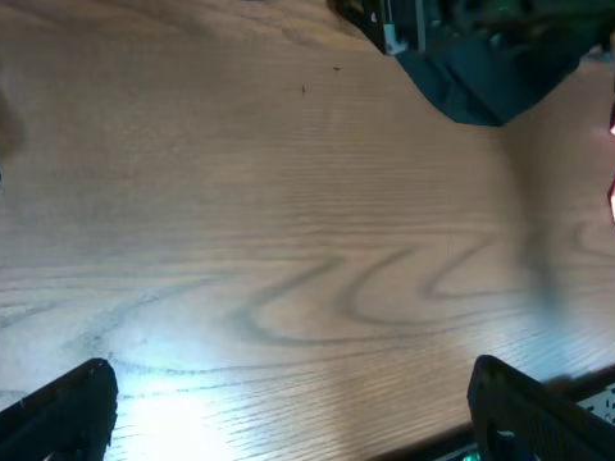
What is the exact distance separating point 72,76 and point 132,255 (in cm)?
12.7

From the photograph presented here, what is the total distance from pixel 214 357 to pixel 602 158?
52.9 cm

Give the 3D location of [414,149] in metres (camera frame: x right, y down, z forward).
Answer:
(0.101, -0.077, 0.401)

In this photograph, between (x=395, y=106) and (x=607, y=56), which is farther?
(x=607, y=56)

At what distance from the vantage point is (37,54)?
256 mm

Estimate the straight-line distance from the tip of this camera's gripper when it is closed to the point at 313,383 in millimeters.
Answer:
288

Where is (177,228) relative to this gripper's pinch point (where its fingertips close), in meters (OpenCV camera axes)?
(-0.090, -0.035, 0.209)

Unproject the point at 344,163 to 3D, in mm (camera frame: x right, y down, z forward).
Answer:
(31, -59, 366)

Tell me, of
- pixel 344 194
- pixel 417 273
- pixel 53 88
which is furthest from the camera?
pixel 417 273

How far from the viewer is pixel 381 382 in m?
0.40

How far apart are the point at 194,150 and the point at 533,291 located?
0.41 metres

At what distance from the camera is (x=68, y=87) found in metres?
0.27

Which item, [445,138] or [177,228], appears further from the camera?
[445,138]

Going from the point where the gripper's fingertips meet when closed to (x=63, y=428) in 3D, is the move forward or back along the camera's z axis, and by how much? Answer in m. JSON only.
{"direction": "back", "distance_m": 0.023}

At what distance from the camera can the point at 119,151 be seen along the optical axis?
28.3cm

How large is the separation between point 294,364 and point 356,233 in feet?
0.41

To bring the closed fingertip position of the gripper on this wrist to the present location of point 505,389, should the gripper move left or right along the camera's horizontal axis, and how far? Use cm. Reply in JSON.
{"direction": "right", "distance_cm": 4.5}

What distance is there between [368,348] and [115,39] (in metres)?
0.33

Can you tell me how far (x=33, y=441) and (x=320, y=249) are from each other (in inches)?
11.91

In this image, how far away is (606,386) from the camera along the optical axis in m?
0.53

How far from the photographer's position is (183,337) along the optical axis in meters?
0.31

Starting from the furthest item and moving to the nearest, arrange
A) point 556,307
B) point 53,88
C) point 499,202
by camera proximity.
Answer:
1. point 556,307
2. point 499,202
3. point 53,88

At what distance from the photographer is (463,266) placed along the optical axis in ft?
1.44

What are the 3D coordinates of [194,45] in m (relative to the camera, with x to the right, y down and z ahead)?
(-0.084, -0.137, 0.302)

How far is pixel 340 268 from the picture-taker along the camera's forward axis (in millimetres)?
371

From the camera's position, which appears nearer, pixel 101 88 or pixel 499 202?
pixel 101 88

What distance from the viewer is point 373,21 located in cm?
29.3
